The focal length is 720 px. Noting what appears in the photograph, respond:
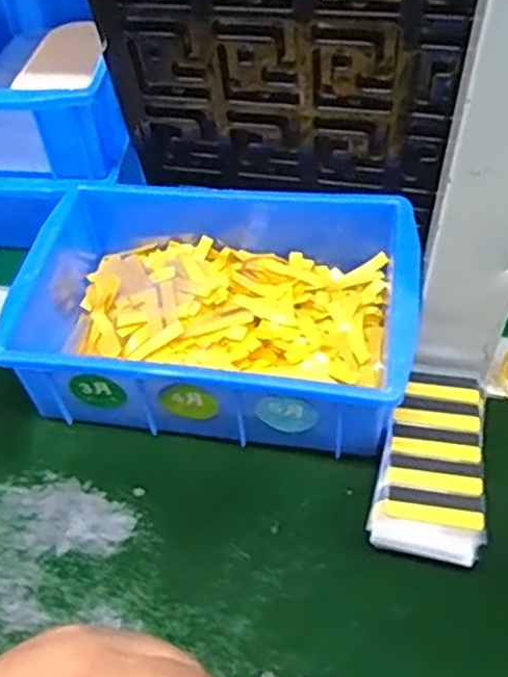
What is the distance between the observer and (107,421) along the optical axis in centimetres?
37.4

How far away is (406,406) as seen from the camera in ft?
1.163

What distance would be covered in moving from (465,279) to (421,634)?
15.5cm

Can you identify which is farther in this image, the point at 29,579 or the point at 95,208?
the point at 95,208

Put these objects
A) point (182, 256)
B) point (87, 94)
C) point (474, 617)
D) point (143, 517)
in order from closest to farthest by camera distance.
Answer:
point (474, 617) → point (143, 517) → point (87, 94) → point (182, 256)

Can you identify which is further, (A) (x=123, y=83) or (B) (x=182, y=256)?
(B) (x=182, y=256)

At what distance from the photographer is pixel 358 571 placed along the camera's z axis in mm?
327

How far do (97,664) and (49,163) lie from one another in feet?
0.955

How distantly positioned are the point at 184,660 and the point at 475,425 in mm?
176

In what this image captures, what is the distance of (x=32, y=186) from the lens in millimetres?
435

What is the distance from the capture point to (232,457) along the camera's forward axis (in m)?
0.368

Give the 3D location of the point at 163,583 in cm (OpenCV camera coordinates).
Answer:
(-4.1, 11.2, 32.8)

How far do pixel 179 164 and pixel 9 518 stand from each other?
21.8 cm

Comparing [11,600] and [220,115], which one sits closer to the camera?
[11,600]

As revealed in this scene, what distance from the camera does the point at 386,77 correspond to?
34.2 cm

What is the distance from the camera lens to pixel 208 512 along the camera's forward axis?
34.9 cm

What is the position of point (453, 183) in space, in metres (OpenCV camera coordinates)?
(0.080, -0.063, 0.295)

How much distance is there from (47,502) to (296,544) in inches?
4.92

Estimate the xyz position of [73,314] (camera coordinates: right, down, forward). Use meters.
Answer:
(-0.110, -0.015, 0.433)

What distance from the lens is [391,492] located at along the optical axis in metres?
0.329

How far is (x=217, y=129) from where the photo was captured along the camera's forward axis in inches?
15.31

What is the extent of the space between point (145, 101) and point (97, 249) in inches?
4.07

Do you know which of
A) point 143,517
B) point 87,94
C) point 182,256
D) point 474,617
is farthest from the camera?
point 182,256
